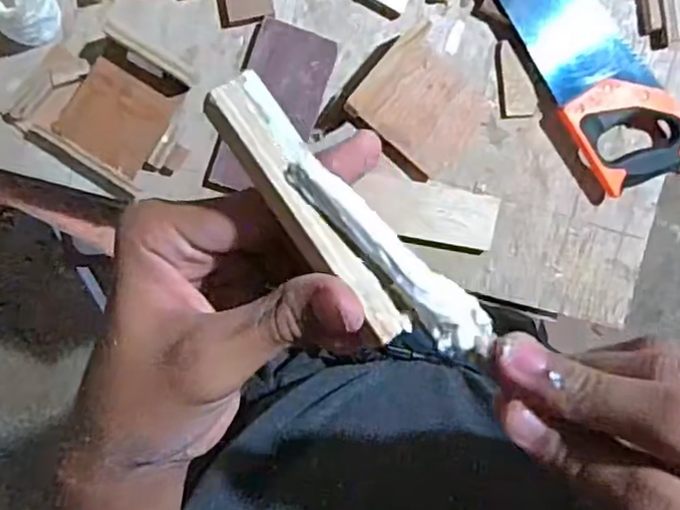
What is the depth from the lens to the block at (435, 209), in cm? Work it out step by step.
Edge pixels: (353, 187), (497, 216)
Actual span across the line of sight ≈ 17.0 cm
Apparent span = √((497 - 353)² + (216 - 187)²) = 147 px
Focal length ≈ 670 px
Depth = focal length · actual span / apparent span = 670 · 17.0 / 147 = 77.5 cm
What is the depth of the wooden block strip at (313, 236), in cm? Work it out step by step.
Edge pixels: (223, 83), (396, 335)
Actual span across the line of sight ≈ 9.7 cm
Apparent span = √((396 - 223)² + (335 - 83)²) = 306 px
Depth = focal length · actual span / apparent span = 670 · 9.7 / 306 = 21.2 cm
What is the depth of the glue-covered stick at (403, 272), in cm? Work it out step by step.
Edge pixels: (306, 155), (487, 358)
Actual span across the line of sight ≈ 8.5 cm
Apparent span = √((487 - 306)² + (358 - 155)²) = 272 px
Depth = focal length · actual span / apparent span = 670 · 8.5 / 272 = 20.9 cm
